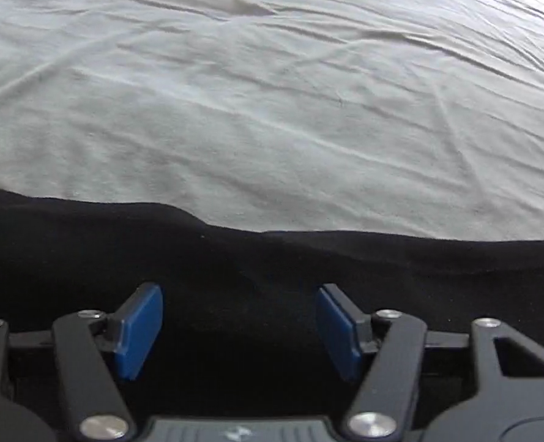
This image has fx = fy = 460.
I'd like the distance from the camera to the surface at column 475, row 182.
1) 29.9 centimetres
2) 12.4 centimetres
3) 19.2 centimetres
1) 29.9 centimetres
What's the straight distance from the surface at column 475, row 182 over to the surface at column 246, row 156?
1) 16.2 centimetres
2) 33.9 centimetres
1) 16.2 centimetres
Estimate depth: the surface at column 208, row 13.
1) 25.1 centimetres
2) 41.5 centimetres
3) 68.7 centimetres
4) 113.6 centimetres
2) 41.5 centimetres
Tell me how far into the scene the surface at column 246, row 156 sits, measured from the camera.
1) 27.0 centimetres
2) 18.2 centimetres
1) 27.0 centimetres
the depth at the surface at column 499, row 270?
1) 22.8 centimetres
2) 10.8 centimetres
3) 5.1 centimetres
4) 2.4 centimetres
1) 22.8 centimetres
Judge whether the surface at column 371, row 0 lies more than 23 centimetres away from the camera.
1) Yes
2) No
1) Yes
